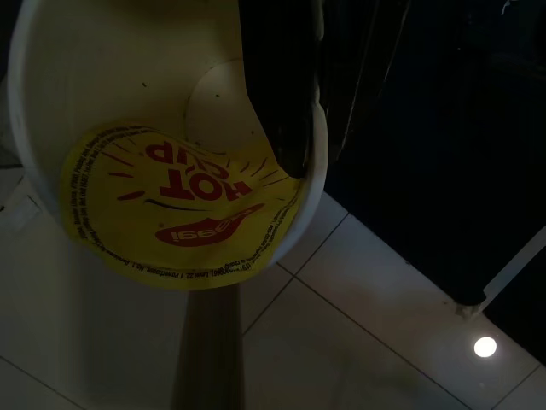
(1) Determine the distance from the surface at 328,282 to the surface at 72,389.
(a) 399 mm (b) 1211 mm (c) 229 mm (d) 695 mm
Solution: (d) 695 mm
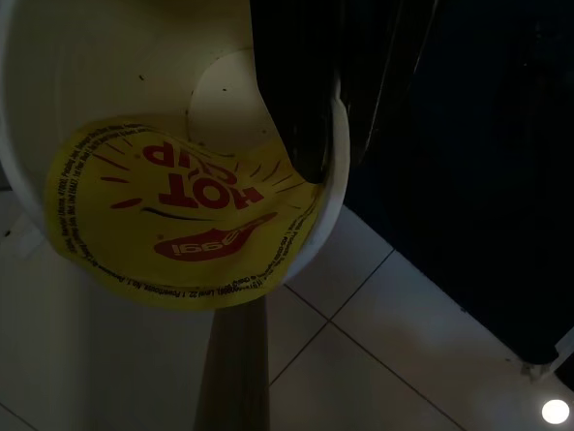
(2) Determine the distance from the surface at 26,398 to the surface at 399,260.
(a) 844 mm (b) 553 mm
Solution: (a) 844 mm
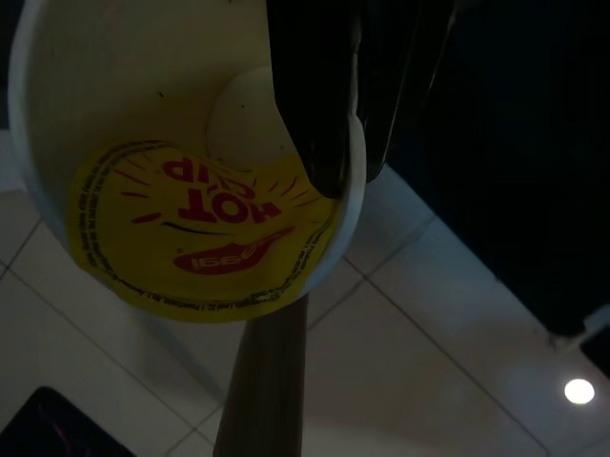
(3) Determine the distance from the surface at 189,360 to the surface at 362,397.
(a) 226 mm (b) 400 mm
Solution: (b) 400 mm
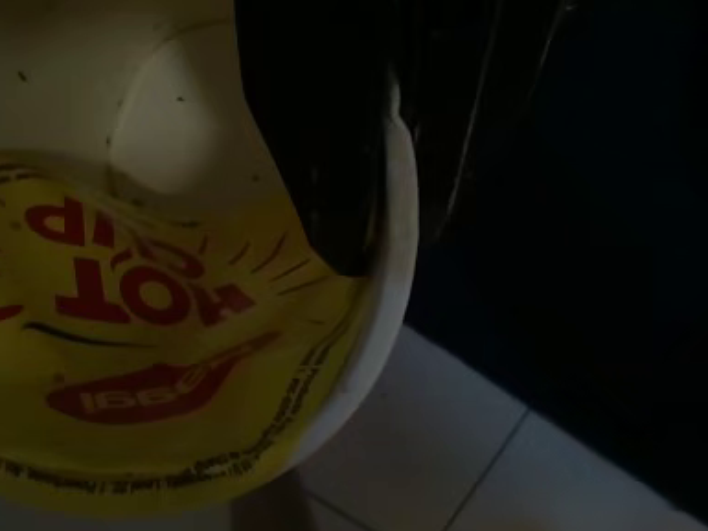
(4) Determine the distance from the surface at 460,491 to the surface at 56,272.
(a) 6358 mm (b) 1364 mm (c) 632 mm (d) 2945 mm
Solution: (c) 632 mm
